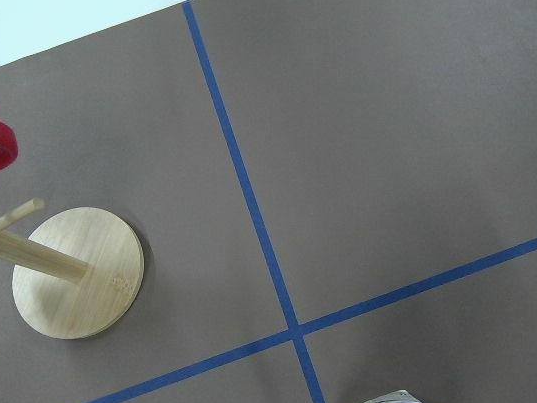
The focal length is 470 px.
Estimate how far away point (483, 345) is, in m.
0.42
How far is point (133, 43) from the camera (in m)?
0.54
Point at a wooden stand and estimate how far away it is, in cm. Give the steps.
Location: (77, 278)
Edge pixels: (14, 295), (130, 228)
Span in the image = √((130 − 14)² + (295 − 228)²) = 134 px
Actual span ≈ 13.0 cm
Distance from the camera = focal length × actual span / span in the image = 470 × 13.0 / 134 = 45.6 cm
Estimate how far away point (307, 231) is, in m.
0.46
